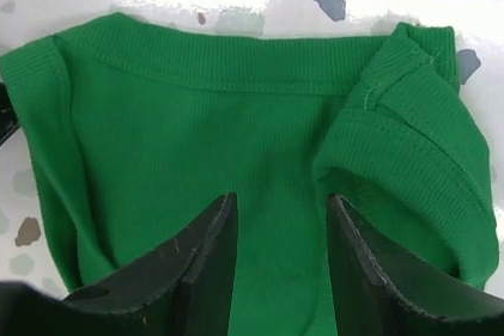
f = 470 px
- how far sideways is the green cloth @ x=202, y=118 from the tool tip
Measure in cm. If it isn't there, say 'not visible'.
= left: 3.3
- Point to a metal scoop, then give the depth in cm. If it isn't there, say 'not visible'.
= not visible
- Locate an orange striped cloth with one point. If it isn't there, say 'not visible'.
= not visible
